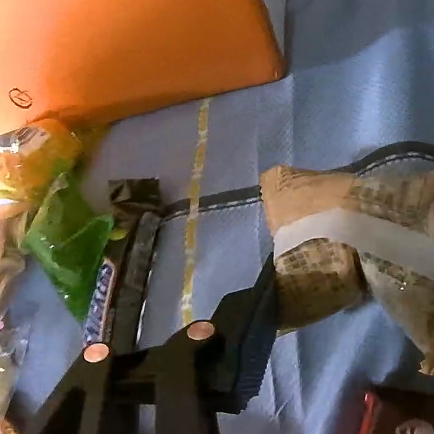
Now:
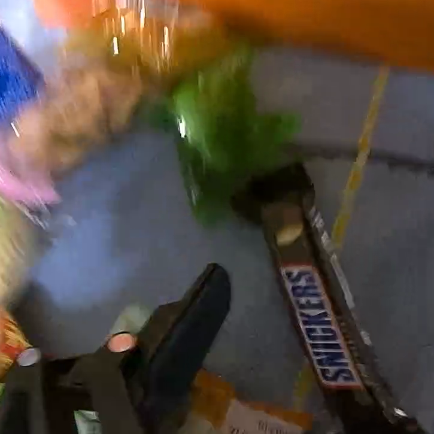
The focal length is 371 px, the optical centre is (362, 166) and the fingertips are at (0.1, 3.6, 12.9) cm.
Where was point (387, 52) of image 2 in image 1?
[201, 85]
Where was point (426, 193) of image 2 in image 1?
[258, 223]
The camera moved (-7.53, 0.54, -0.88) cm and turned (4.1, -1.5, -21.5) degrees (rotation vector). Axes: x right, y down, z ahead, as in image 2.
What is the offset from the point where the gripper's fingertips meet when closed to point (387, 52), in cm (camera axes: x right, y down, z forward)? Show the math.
Match in image 1: (201, 85)
Lens distortion: too large to triangulate
Depth by eye ≈ 19.3 cm
Right of the camera ≈ 1.3 cm
Down from the camera ≈ -6.1 cm
From the fingertips = (right, down, depth) − fingertips = (1.3, -6.1, 19.3) − (0.1, 3.6, 12.9) = (1.2, -9.7, 6.4) cm
Between the fingers? no
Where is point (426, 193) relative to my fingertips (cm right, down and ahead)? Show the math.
Match in image 1: (258, 223)
Lens distortion: small
Without the rotation = (258, 223) rotated by (-4.1, 1.5, 21.5) degrees = (249, 209)
Shift in x = 249 − 426 = -177 px
Pixels from centre = 249 − 362 = -113 px
Depth = (focal length × move right − pixels from centre × move ahead) / shift = (371 × (-7.53) − (-113) × (-0.88)) / (-177) = (-2793.63 − 99.44) / (-177) = -2893.07 / (-177) = 16.3 cm
Right of the camera = (x − centre x) × depth / focal length = (426 − 362) × 16.3 / 371 = 2.8 cm
Down from the camera = (y − centre y) × depth / focal length = (193 − 166) × 16.3 / 371 = 1.2 cm
From the fingertips = (right, down, depth) − fingertips = (2.8, 1.2, 16.3) − (0.1, 3.6, 12.9) = (2.7, -2.4, 3.4) cm
Between the fingers? no
